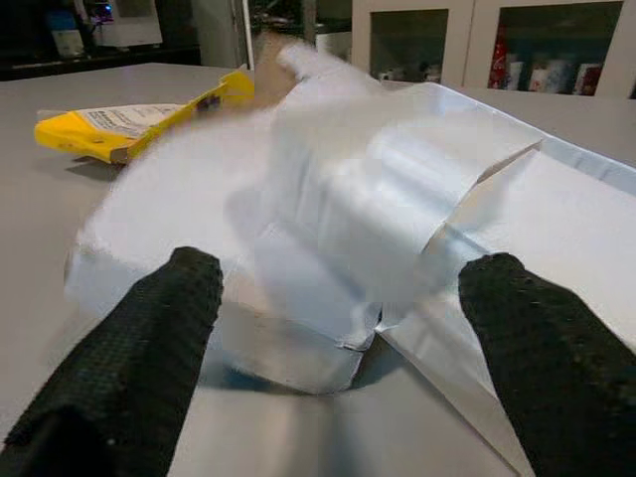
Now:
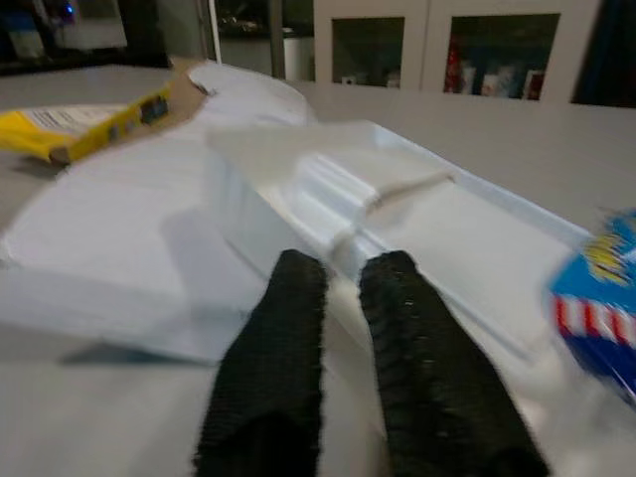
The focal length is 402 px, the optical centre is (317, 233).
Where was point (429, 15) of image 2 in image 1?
[474, 7]
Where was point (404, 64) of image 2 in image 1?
[446, 58]
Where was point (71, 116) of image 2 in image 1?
[125, 116]
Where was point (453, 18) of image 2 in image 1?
[502, 9]
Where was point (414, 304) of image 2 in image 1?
on the gripper
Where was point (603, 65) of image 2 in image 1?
out of view
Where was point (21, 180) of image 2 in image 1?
[79, 182]
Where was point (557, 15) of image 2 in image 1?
[619, 2]
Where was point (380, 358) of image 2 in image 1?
on the gripper
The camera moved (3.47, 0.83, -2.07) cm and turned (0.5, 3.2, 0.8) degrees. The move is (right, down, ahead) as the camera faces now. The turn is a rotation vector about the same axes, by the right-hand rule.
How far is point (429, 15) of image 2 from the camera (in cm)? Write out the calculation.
Same point in image 1: (474, 7)
Lens distortion: small
With the camera's turn undone = (474, 7) rotated by (-0.5, -3.2, -0.8) degrees = (445, 14)
Shift in x = 445 - 429 = 16 px
Pixels from centre = 445 - 317 = 128 px
Depth = (focal length · move right - pixels from centre · move ahead) / shift = (402 · 3.47 - 128 · (-2.07)) / 16 = (1394.94 - (-264.96)) / 16 = 1659.9 / 16 = 103.7 cm
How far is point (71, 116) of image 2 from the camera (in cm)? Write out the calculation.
Same point in image 1: (125, 116)
Lens distortion: small
With the camera's turn undone = (125, 116) rotated by (-0.5, -3.2, -0.8) degrees = (96, 119)
Shift in x = 96 - 71 = 25 px
Pixels from centre = 96 - 317 = -221 px
Depth = (focal length · move right - pixels from centre · move ahead) / shift = (402 · 3.47 - (-221) · (-2.07)) / 25 = (1394.94 - 457.47) / 25 = 937.47 / 25 = 37.5 cm
